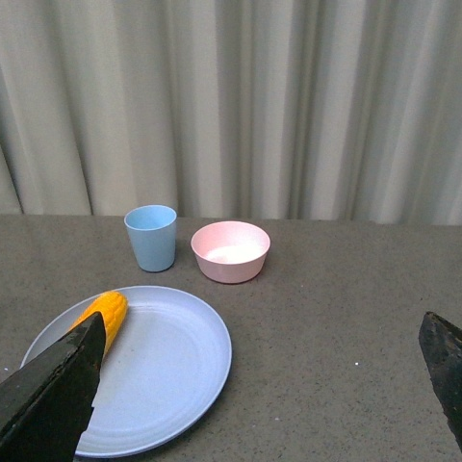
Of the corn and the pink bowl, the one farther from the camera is the pink bowl.
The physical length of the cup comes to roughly 10.5 cm.
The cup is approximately 6.4 cm in width.
